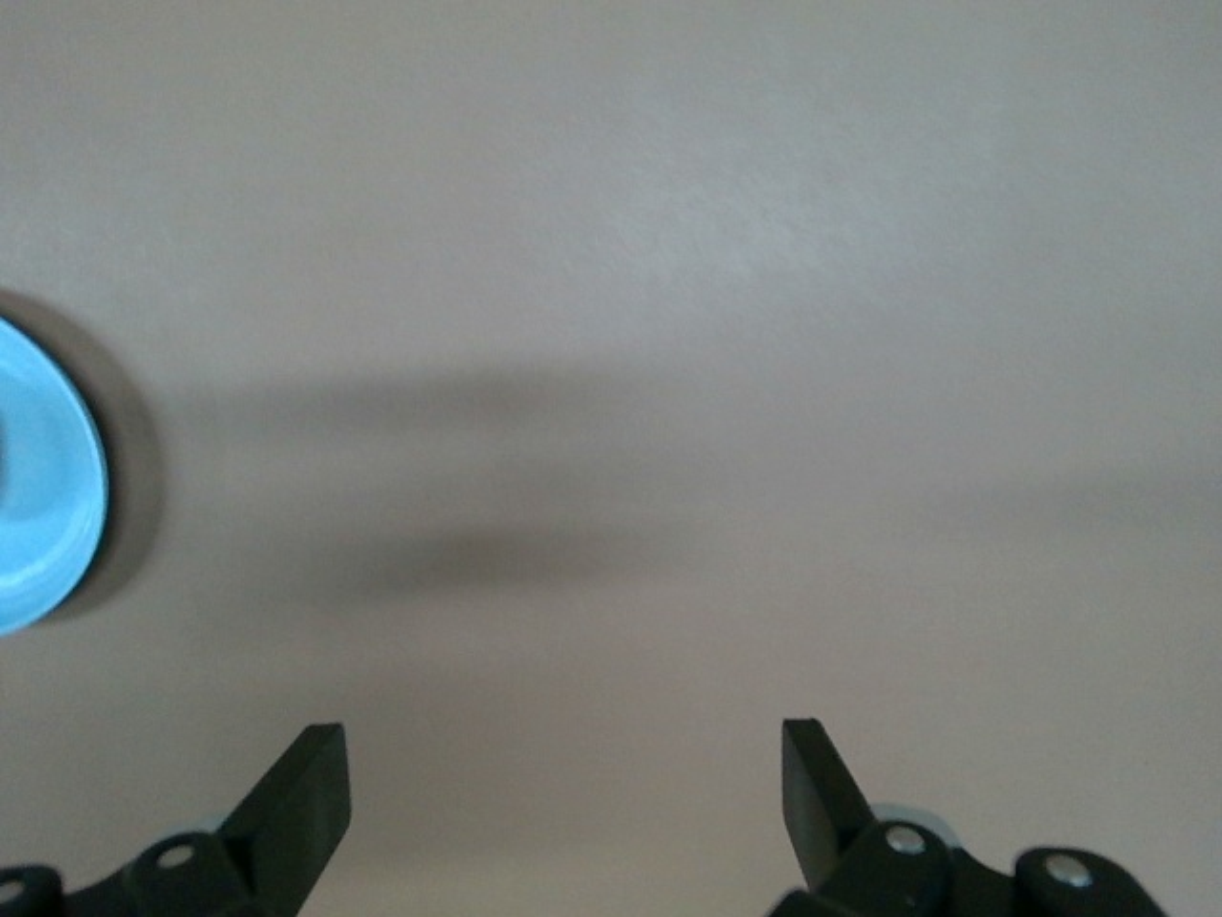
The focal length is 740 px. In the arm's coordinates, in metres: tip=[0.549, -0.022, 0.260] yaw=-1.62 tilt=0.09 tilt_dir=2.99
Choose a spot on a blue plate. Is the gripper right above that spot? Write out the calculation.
Blue plate: pixel (52, 459)
Where the gripper would land: (596, 473)
Error right in the picture ≈ -0.306 m
Error up in the picture ≈ 0.012 m
Picture right, in the arm's axes = (cos(yaw), sin(yaw)) = (cos(-1.62), sin(-1.62)) = (-0.049, -0.999)
Picture up, in the arm's axes = (-sin(yaw), cos(yaw)) = (0.999, -0.049)
Move = error right * picture right + error up * picture up = -0.306 * (-0.049, -0.999) + 0.012 * (0.999, -0.049) = (0.027, 0.305) m
New position = tip + move = (0.549, -0.022) + (0.027, 0.305) = (0.576, 0.283) m
Distance to move = sqrt(0.027^2 + 0.305^2) = 0.306 m
Lined up (within 0.02 m)? 0.306 >= 0.02, so no
